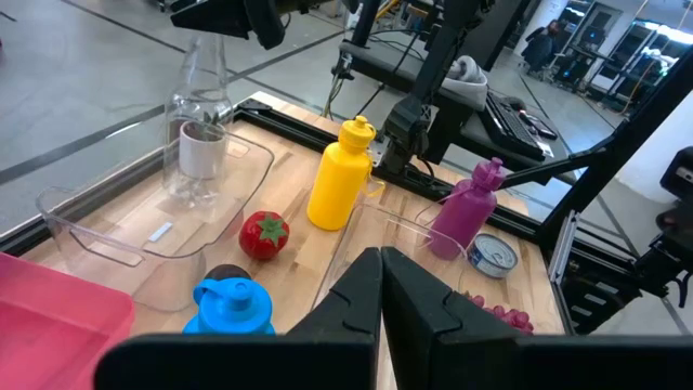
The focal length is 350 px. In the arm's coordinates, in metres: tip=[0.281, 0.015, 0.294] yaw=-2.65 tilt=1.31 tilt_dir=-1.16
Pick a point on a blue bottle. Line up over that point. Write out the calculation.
Blue bottle: at (232, 299)
Where the gripper would land: below the image
Error right in the image ≈ -0.051 m
Error up in the image ≈ 0.064 m
Image right, in the arm's axes = (cos(yaw), sin(yaw)) = (cos(-2.65), sin(-2.65)) = (-0.882, -0.472)
Image up, in the arm's axes = (-sin(yaw), cos(yaw)) = (0.472, -0.882)
Move = error right × image right + error up × image up = -0.051 × (-0.882, -0.472) + 0.064 × (0.472, -0.882) = (0.075, -0.032) m
Target = tip + move = (0.281, 0.015) + (0.075, -0.032) = (0.356, -0.017) m
Length of the move = √(0.075² + (-0.032)²) = 0.082 m
Lined up before moving (within 0.02 m)? 0.082 ≥ 0.02, so no
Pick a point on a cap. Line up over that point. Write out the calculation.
Cap: at (357, 131)
Where the gripper would land: below the image
Error right in the image ≈ 0.041 m
Error up in the image ≈ 0.385 m
Image right, in the arm's axes = (cos(yaw), sin(yaw)) = (cos(-2.65), sin(-2.65)) = (-0.882, -0.472)
Image up, in the arm's axes = (-sin(yaw), cos(yaw)) = (0.472, -0.882)
Move = error right × image right + error up × image up = 0.041 × (-0.882, -0.472) + 0.385 × (0.472, -0.882) = (0.146, -0.359) m
Target = tip + move = (0.281, 0.015) + (0.146, -0.359) = (0.427, -0.344) m
Length of the move = √(0.146² + (-0.359)²) = 0.388 m
Lined up before moving (within 0.02 m)? 0.388 ≥ 0.02, so no
